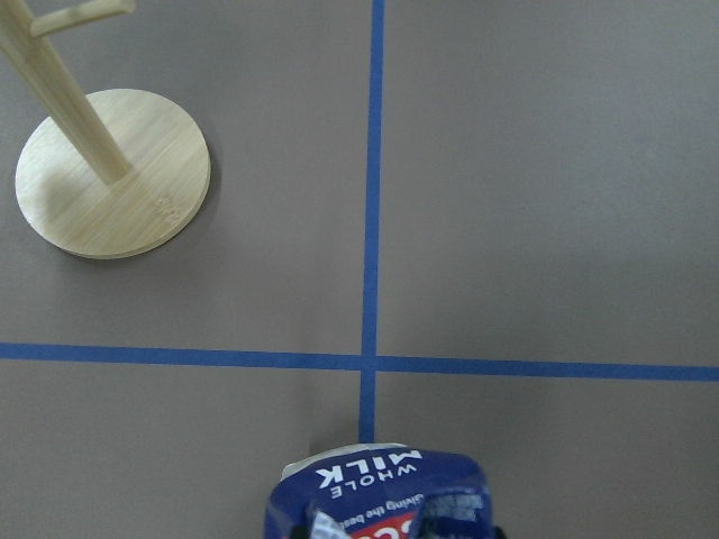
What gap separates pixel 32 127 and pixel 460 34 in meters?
0.338

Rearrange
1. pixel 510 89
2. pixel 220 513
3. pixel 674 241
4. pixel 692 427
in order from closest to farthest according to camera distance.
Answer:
pixel 220 513 → pixel 692 427 → pixel 674 241 → pixel 510 89

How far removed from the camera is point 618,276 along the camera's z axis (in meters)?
0.375

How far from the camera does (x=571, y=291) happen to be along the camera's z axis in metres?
0.369

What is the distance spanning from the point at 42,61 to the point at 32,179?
13.3 cm

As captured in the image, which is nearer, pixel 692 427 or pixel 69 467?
pixel 69 467

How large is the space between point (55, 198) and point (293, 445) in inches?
8.96

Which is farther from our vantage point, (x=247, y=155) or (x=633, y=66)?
(x=633, y=66)

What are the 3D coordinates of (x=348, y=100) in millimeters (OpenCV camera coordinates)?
(-9, -133, 404)

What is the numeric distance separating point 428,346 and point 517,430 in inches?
3.06

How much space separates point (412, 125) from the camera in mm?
401

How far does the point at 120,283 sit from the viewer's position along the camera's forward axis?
348 millimetres

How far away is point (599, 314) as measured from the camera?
366mm

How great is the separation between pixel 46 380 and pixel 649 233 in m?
0.427

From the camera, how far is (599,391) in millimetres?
349

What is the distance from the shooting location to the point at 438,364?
0.347 meters

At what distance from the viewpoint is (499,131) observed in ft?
1.329

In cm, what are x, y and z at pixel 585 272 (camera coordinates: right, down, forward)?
(16.2, 0.0, 37.5)

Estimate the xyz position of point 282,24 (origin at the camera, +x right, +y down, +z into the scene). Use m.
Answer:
(-0.063, -0.201, 0.421)

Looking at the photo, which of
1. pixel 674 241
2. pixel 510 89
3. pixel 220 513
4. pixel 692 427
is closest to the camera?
pixel 220 513

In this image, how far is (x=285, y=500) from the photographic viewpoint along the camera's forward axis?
20.0 cm

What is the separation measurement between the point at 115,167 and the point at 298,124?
133mm
